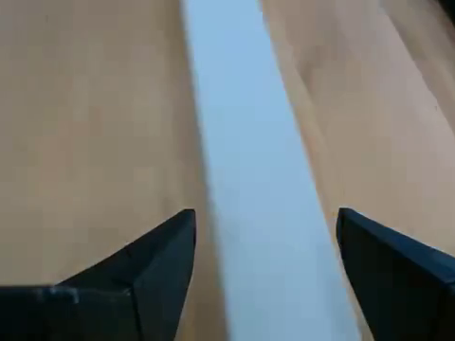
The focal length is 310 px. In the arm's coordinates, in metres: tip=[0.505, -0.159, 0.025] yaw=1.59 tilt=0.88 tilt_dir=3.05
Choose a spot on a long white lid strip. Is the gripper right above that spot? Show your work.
Long white lid strip: at (287, 301)
Spot straight below the gripper: (253, 249)
Offset right in the picture ≈ 0.016 m
Offset up in the picture ≈ -0.021 m
Picture right, in the arm's axes = (cos(yaw), sin(yaw)) = (cos(1.59), sin(1.59)) = (-0.019, 1.000)
Picture up, in the arm's axes = (-sin(yaw), cos(yaw)) = (-1.000, -0.019)
Move = offset right × picture right + offset up × picture up = 0.016 × (-0.019, 1.000) + (-0.021) × (-1.000, -0.019) = (0.021, 0.016) m
New position = tip + move = (0.505, -0.159) + (0.021, 0.016) = (0.526, -0.143) m
Length of the move = √(0.021² + 0.016²) = 0.026 m
Lined up (within 0.02 m)? 0.026 ≥ 0.02, so no
